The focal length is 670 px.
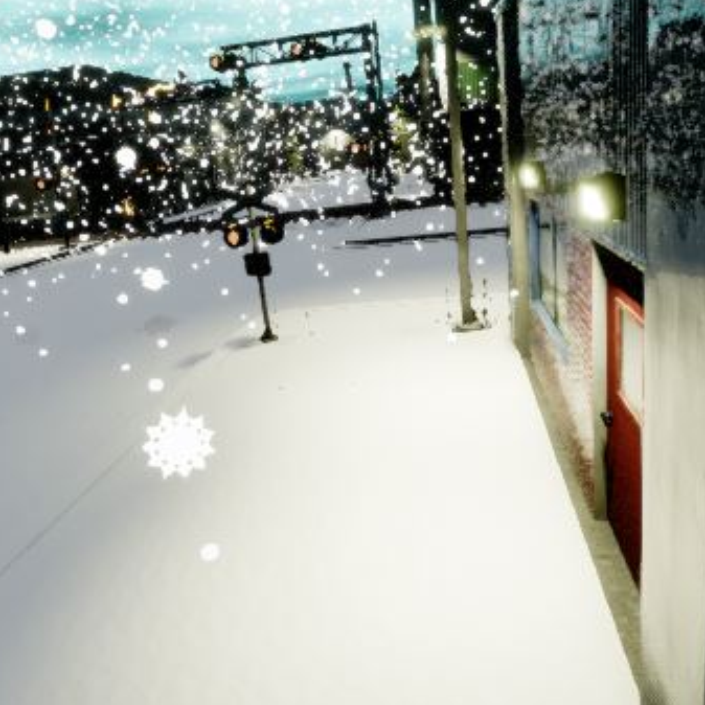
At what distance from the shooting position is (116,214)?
47.4m

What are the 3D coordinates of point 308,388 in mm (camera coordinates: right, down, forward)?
(-648, 513, 9805)

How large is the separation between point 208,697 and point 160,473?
11.8 ft

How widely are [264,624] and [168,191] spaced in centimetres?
5662

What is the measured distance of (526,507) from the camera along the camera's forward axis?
6047 mm

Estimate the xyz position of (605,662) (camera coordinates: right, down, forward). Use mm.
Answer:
(1571, 1921, 4201)

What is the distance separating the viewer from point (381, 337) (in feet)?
39.5

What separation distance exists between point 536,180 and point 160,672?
615 centimetres

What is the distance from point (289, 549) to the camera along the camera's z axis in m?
5.79

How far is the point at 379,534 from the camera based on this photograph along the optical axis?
5.86 metres

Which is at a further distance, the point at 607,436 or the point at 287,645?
the point at 607,436

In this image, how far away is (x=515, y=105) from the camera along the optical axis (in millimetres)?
9416

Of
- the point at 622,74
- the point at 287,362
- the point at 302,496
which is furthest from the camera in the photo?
the point at 287,362

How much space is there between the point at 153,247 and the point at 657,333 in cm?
3374

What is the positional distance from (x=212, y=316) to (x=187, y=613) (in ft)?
39.5

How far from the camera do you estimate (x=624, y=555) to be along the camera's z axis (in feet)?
17.6

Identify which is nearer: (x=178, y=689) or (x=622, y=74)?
(x=622, y=74)

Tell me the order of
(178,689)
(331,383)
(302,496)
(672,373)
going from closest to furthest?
(672,373), (178,689), (302,496), (331,383)

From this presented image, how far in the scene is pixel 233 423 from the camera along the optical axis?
877cm

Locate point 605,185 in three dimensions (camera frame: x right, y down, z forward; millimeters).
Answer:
(1577, -1047, 4182)

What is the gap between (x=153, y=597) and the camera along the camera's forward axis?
534cm

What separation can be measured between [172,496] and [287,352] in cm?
509

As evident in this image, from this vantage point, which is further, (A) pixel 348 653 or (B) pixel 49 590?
(B) pixel 49 590
